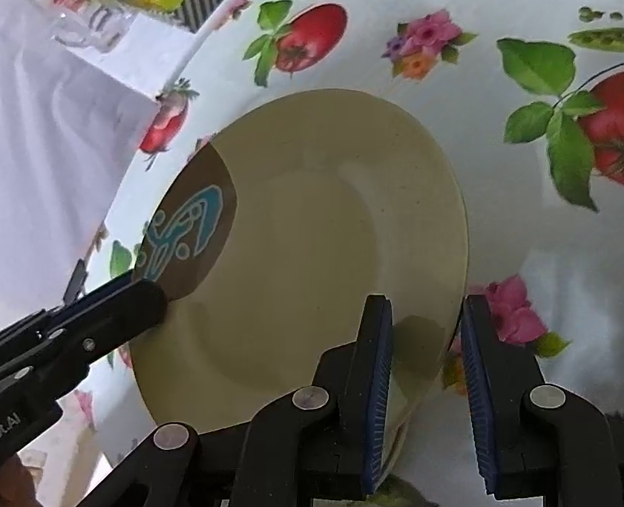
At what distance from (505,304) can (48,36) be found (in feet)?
3.689

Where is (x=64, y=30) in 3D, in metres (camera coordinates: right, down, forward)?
(-0.413, -0.321, 0.584)

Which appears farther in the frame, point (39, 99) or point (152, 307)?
point (39, 99)

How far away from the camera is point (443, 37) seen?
24.2 centimetres

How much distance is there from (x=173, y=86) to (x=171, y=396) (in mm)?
364

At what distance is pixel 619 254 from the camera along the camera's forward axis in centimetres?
15.6

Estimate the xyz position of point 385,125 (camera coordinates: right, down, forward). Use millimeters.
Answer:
(24, -43, 147)

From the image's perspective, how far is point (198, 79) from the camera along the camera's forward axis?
0.389 m

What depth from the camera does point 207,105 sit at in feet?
1.201

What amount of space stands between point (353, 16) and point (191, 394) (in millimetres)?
267

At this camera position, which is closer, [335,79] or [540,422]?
[540,422]

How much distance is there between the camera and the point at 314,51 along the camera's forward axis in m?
0.306

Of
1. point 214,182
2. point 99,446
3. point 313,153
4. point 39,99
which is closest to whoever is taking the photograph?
point 313,153

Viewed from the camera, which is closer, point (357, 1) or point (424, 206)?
point (424, 206)

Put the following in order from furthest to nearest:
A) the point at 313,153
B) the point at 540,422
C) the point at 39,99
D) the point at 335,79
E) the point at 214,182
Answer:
the point at 39,99, the point at 335,79, the point at 214,182, the point at 313,153, the point at 540,422

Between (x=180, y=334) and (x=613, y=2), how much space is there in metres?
0.274

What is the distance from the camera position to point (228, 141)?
186 millimetres

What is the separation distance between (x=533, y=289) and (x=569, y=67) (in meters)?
0.117

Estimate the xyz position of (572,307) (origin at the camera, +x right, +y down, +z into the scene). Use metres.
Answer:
(0.104, 0.025, 0.163)

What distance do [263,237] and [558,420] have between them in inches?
5.08

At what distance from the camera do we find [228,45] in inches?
14.97

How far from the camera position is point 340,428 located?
0.256 feet

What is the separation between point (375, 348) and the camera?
0.322ft
